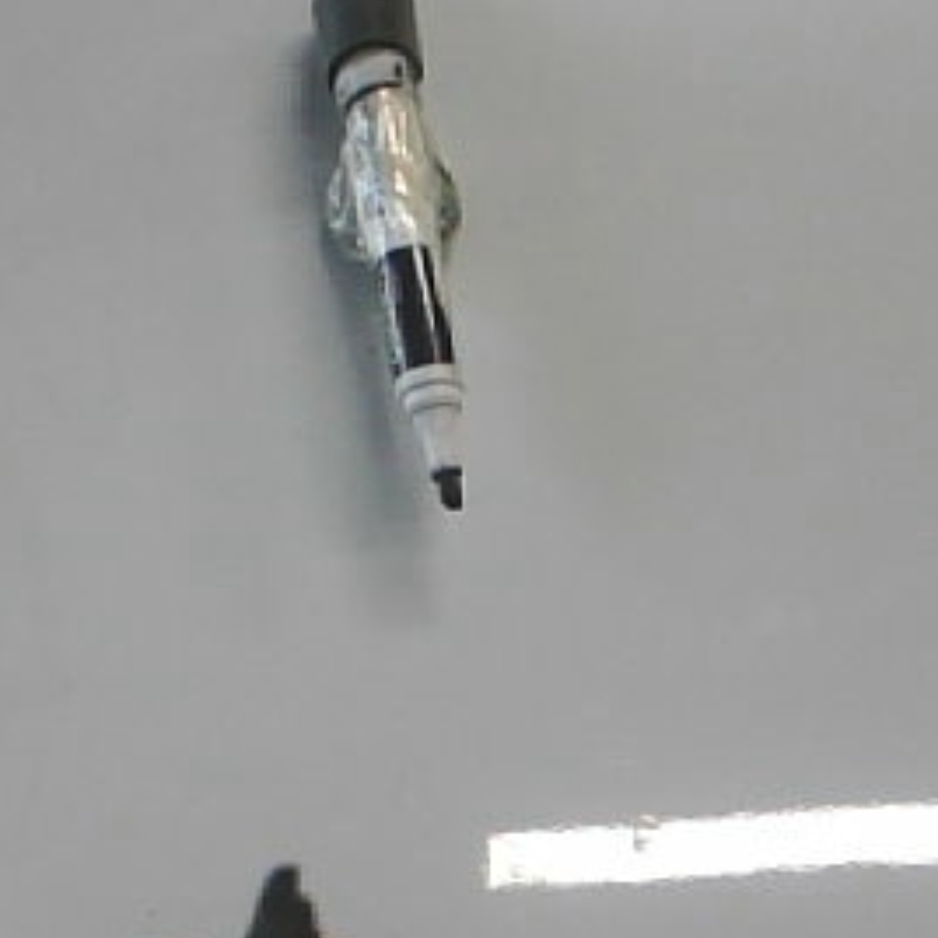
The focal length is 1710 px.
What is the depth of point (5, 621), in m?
0.389
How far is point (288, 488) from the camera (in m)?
0.390
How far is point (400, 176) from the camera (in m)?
0.381
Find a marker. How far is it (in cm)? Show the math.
Position in the image: (397, 211)
Edges: (334, 227), (460, 217)
Size in the image = √((460 - 334)² + (227 - 217)²) = 126 px
Actual size ≈ 2.9 cm
Depth = focal length · actual size / size in the image = 1710 · 2.9 / 126 = 39.4 cm
